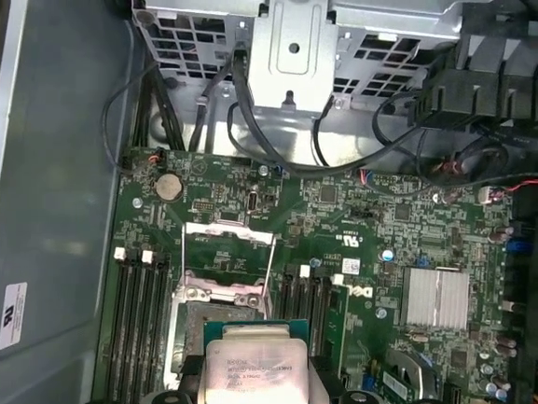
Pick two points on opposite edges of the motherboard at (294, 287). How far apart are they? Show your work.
Actual size ≈ 30.2 cm
Edge pixels: (105, 277), (502, 298)
Apparent size = √((502 − 105)² + (298 − 277)²) = 398 px
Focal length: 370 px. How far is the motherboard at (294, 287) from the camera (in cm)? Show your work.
Depth = focal length × actual size / apparent size = 370 × 30.2 / 398 = 28.1 cm
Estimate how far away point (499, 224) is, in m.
0.282
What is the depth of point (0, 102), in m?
0.140
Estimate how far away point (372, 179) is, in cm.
28.6
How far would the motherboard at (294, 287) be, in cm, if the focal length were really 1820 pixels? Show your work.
Depth = focal length × actual size / apparent size = 1820 × 30.2 / 398 = 138.1 cm
